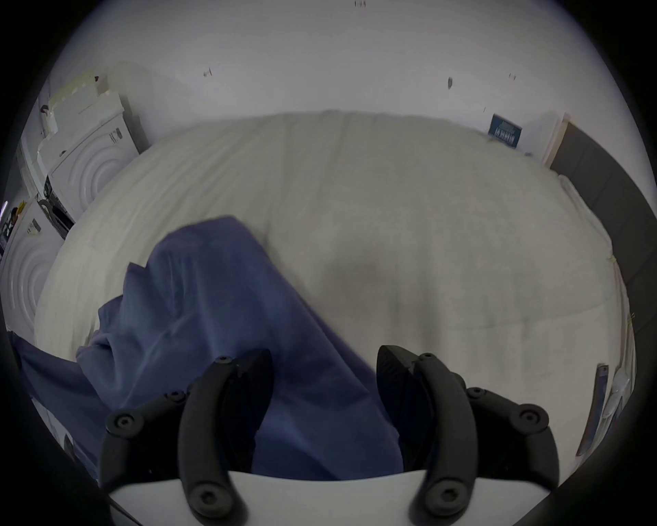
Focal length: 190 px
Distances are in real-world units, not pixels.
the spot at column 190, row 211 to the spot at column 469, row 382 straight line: 366mm
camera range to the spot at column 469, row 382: 106mm
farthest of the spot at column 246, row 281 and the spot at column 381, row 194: the spot at column 381, row 194
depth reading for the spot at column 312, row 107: 605mm
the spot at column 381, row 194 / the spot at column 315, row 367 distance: 203mm
